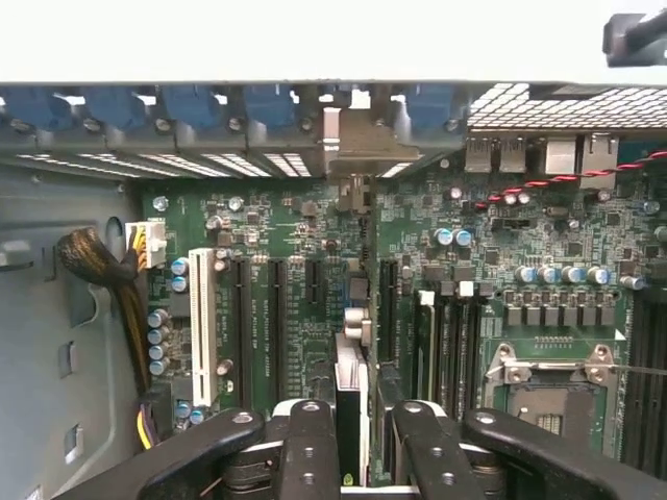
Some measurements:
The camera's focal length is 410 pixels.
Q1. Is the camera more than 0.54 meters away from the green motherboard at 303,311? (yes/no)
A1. No.

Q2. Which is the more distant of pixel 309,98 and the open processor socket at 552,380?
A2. The open processor socket at 552,380.

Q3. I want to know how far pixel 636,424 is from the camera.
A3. 0.236 meters.

